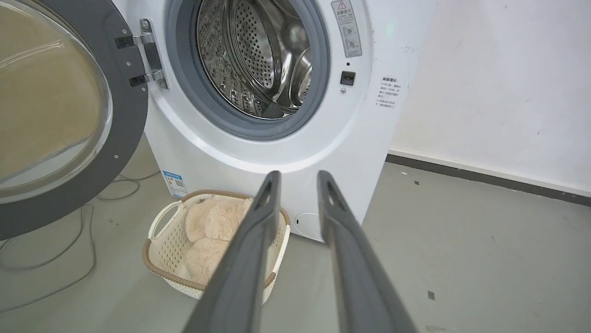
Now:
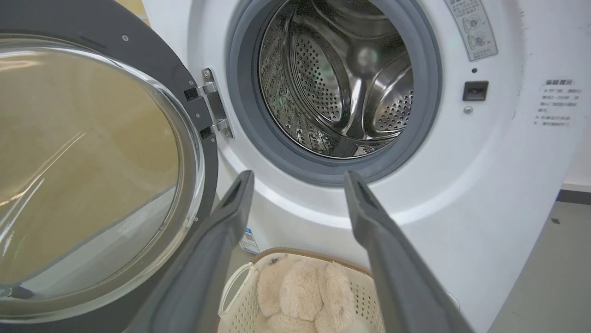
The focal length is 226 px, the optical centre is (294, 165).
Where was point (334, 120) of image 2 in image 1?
[266, 86]
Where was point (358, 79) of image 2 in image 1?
[289, 53]
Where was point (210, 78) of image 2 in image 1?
[148, 29]
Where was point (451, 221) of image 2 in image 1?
[331, 168]
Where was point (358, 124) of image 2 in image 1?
[287, 93]
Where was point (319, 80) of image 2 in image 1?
[256, 47]
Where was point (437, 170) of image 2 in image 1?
[324, 131]
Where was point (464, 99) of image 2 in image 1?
[341, 82]
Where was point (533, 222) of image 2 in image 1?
[376, 169]
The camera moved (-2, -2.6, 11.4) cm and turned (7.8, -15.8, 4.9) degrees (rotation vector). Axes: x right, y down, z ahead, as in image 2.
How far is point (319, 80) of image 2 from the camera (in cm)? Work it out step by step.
Match in image 1: (256, 47)
Lens distortion: small
With the camera's turn undone = (256, 47) rotated by (-7.8, 15.8, -4.9) degrees = (311, 86)
Parallax in x = 311 − 319 = -8 px, too small to triangulate
Depth by eye ≈ 69.7 cm
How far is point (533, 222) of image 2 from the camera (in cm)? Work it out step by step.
Match in image 1: (376, 169)
Lens distortion: too large to triangulate
Depth by eye ≈ 26.3 cm
